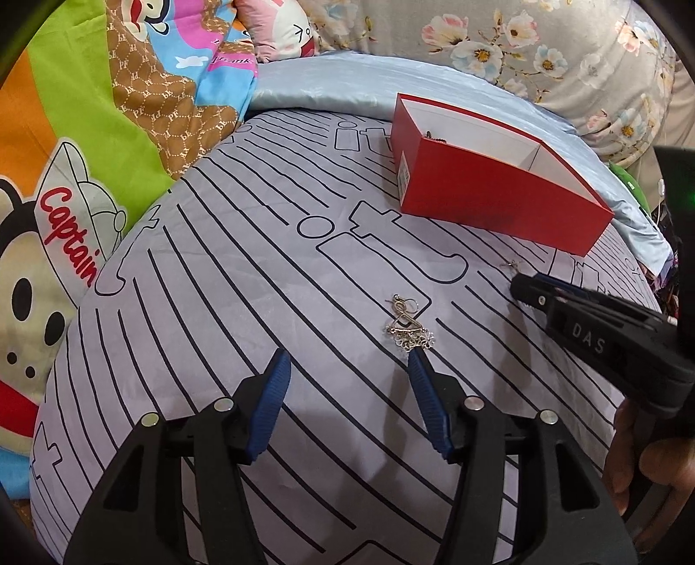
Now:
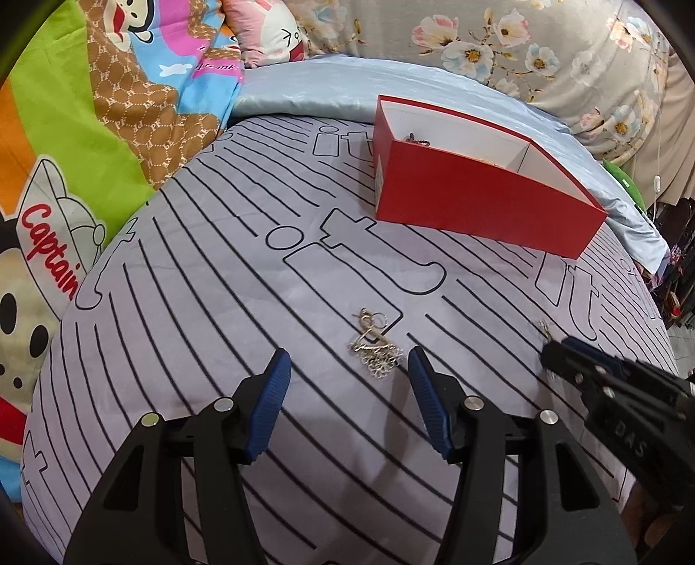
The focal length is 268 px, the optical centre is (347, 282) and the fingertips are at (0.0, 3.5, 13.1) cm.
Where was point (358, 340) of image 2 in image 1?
[392, 324]
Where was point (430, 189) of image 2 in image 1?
[452, 185]
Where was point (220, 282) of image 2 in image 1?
[254, 268]
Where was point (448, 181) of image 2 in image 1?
[469, 178]
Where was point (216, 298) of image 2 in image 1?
[251, 283]
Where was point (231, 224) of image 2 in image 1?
[260, 212]
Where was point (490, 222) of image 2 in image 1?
[504, 218]
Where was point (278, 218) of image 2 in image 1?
[307, 208]
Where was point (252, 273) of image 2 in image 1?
[286, 259]
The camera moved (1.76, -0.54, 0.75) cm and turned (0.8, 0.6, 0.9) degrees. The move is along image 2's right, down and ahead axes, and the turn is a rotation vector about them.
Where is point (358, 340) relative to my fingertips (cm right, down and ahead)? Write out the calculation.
In image 1: (392, 324)
Lens distortion: small
Corrected for the turn = (392, 324) rotated by (-0.8, -0.6, -0.9) degrees = (390, 327)
Disparity in x = 390 − 358 = 32 px
Pixels from centre = 390 − 347 = 43 px
Depth = (focal length × move right − pixels from centre × move ahead) ÷ disparity = (268 × 1.76 − 43 × 0.75) ÷ 32 = (471.68 − 32.25) ÷ 32 = 439.43 ÷ 32 = 13.7 cm
Right of the camera = (x − centre x) × depth ÷ focal length = (358 − 347) × 13.7 ÷ 268 = 0.6 cm
Down from the camera = (y − centre y) × depth ÷ focal length = (340 − 282) × 13.7 ÷ 268 = 3.0 cm
From the fingertips = (right, down, depth) − fingertips = (0.6, 3.0, 13.7) − (0.0, 3.5, 13.1) = (0.6, -0.5, 0.6) cm
Between the fingers? maybe
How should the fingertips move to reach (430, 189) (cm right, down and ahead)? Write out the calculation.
In image 1: (452, 185)
Lens distortion: too large to triangulate
Depth ≈ 17.3 cm
Right of the camera ≈ 5.8 cm
Down from the camera ≈ -6.5 cm
From the fingertips = (right, down, depth) − fingertips = (5.8, -6.5, 17.3) − (0.0, 3.5, 13.1) = (5.8, -10.0, 4.2) cm
Between the fingers? no
